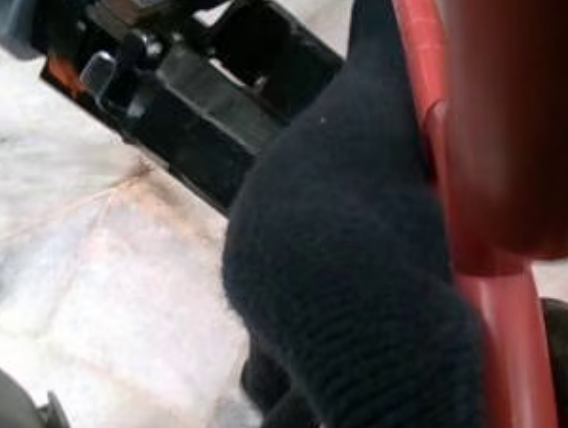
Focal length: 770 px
Query: Point (x=71, y=191) — depth (cm)? Format: JSON
Result: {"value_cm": 106.4}
Query: Point (x=413, y=331) is how far from point (x=253, y=16) (cm)? Format: JSON
Result: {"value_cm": 15.1}
Query: distance from camera to point (x=86, y=204) (cm)? Format: JSON
Result: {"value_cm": 105.0}
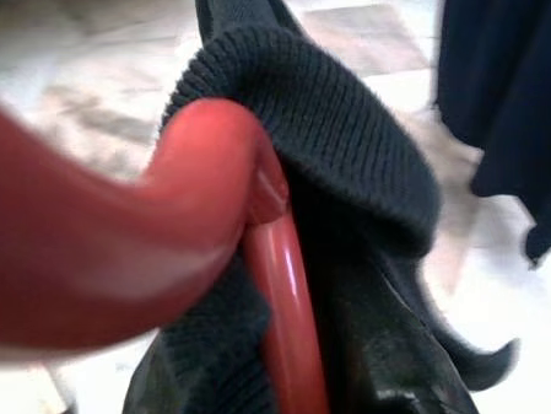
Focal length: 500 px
Query: Point (x=223, y=96) — depth (cm)? Format: JSON
Result: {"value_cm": 6.7}
Query: Point (x=48, y=225) is how far from point (x=90, y=113) (cm)? Format: JSON
Result: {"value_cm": 120.5}
Query: distance from camera to point (x=90, y=113) (cm)? Format: JSON
Result: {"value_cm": 116.0}
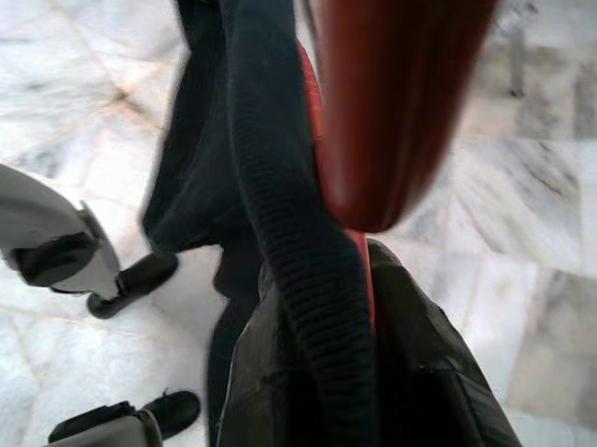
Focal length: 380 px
Query: Point (x=158, y=306) — depth (cm)? Format: JSON
Result: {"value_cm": 76.7}
Query: Point (x=450, y=57) is how far from the collar at (x=281, y=242) (cm)? Format: JSON
Result: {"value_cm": 4.1}
Query: distance from camera to point (x=24, y=312) (cm)? Format: JSON
Result: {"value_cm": 75.6}
